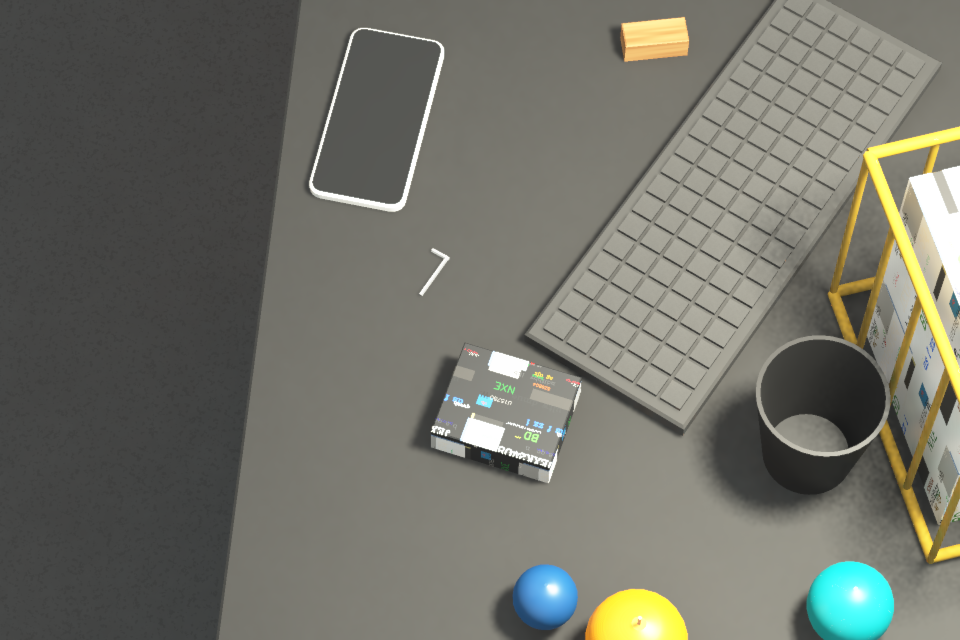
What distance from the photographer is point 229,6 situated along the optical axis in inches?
112.80

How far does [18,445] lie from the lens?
8.627 feet

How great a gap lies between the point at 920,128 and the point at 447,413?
421 millimetres

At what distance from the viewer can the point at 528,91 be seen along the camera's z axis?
199.7 cm

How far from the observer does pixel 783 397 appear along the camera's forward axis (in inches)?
72.69

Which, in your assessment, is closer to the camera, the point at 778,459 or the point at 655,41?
the point at 778,459

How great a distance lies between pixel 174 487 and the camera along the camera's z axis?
2.610 m

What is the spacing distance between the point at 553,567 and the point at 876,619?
21.1 centimetres

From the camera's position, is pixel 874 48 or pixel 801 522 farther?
pixel 874 48

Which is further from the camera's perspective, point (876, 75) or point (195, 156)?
point (195, 156)

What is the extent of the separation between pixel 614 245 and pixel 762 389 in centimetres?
18.1

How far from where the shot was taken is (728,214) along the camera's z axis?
193.0cm

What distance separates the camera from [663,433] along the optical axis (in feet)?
6.135

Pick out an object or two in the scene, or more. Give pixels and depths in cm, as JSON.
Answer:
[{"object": "ball", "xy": [545, 597], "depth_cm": 177.0}, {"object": "block", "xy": [654, 39], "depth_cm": 199.4}]

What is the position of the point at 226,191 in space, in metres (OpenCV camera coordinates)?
(-0.257, -0.130, 2.762)

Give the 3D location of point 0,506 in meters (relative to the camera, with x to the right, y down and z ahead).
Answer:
(-0.457, 0.178, 2.600)

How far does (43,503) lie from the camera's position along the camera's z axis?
2.602m

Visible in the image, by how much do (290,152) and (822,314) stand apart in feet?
1.309
